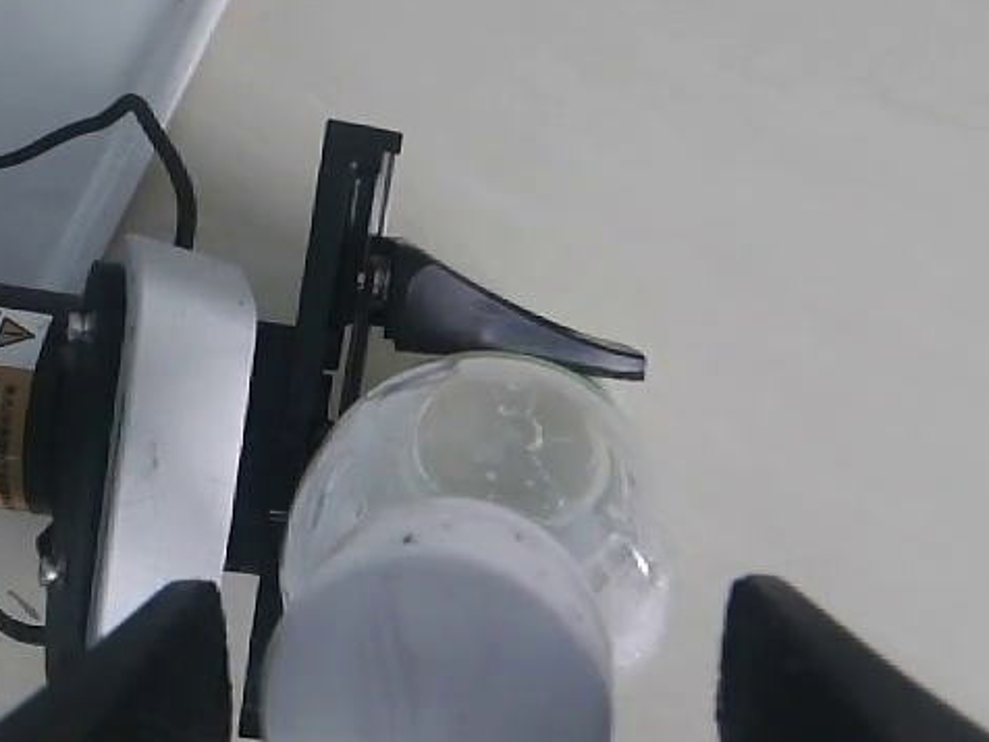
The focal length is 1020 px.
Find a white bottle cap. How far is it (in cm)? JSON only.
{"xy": [439, 684], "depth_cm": 10.9}
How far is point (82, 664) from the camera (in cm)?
9.5
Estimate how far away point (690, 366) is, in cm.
33.6
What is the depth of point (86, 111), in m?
0.342
